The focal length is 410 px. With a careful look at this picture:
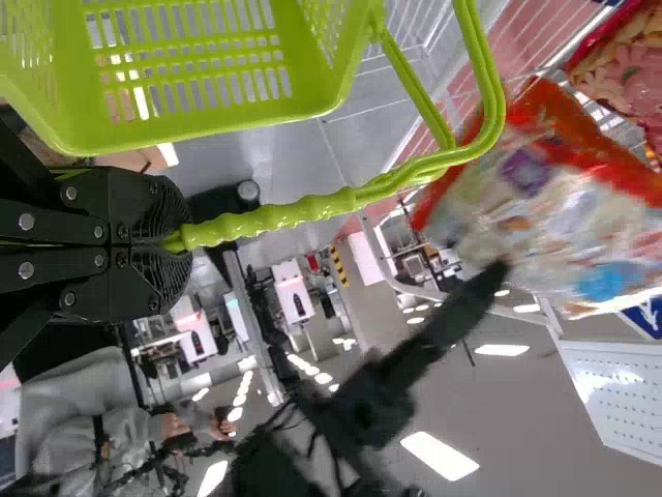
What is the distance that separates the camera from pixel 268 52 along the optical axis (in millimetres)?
329

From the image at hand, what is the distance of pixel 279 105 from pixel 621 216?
0.856 feet

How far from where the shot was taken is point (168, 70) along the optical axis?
12.04 inches

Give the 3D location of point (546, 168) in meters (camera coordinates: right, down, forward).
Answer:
(0.144, -0.051, 0.268)

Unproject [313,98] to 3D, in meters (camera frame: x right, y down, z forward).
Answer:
(-0.013, -0.117, 0.327)

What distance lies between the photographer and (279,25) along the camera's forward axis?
0.33 m

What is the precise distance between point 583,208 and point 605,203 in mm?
14

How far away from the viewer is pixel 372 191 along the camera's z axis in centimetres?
20.1

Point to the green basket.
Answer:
[208, 129]

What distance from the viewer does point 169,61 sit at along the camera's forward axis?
30.5 cm

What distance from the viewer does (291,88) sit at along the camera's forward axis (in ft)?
1.09

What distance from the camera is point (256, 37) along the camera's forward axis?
327mm

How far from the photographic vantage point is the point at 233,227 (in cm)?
19.2
